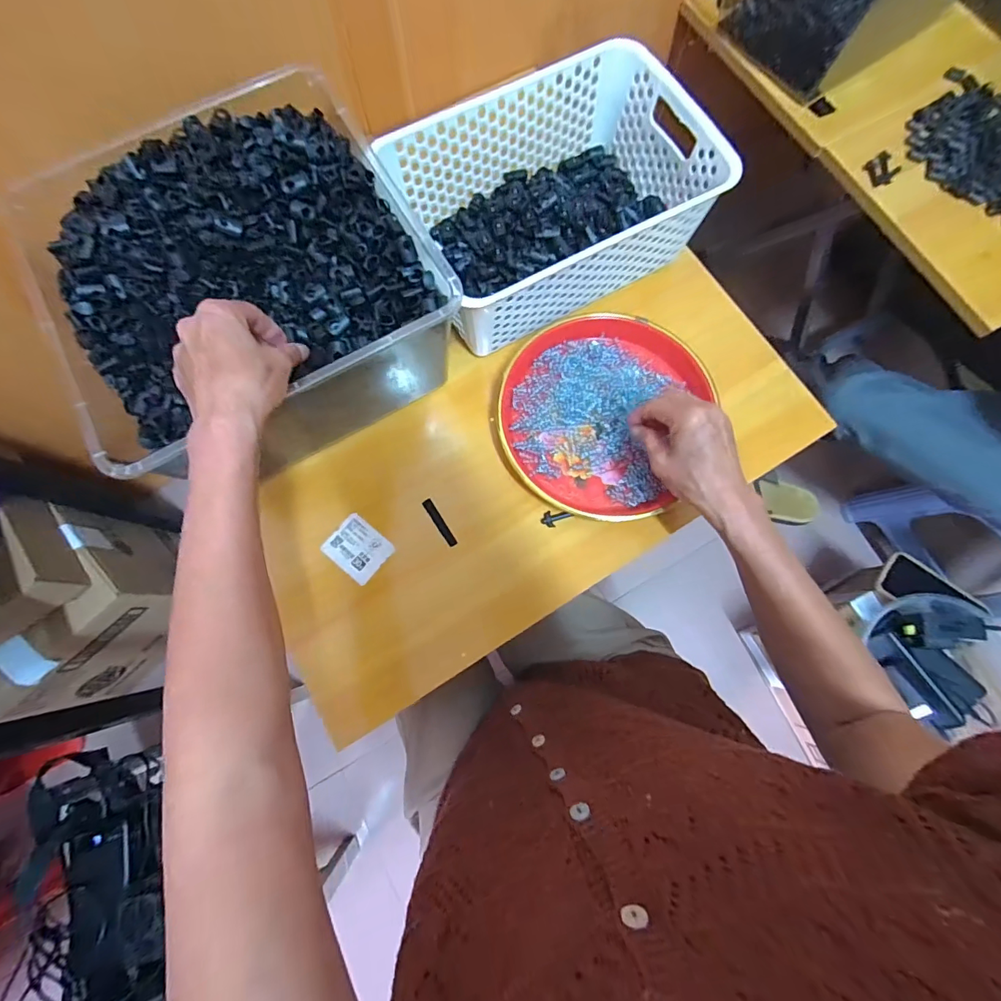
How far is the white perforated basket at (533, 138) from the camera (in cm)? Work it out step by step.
Endpoints: (460, 301), (742, 170)
Physical size ≈ 32.4 cm
Size in the image = √((742 - 460)² + (301 - 170)²) = 311 px
Focal length ≈ 460 px
Depth = focal length · physical size / size in the image = 460 · 32.4 / 311 = 47.9 cm
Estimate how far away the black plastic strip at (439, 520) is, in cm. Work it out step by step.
Endpoints: (424, 499), (454, 546)
Physical size ≈ 5.6 cm
Size in the image = √((454 - 424)² + (546 - 499)²) = 56 px
Depth = focal length · physical size / size in the image = 460 · 5.6 / 56 = 46.0 cm
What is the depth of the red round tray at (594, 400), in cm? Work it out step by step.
Endpoints: (496, 401), (716, 400)
Physical size ≈ 22.8 cm
Size in the image = √((716 - 496)² + (401 - 400)²) = 220 px
Depth = focal length · physical size / size in the image = 460 · 22.8 / 220 = 47.7 cm
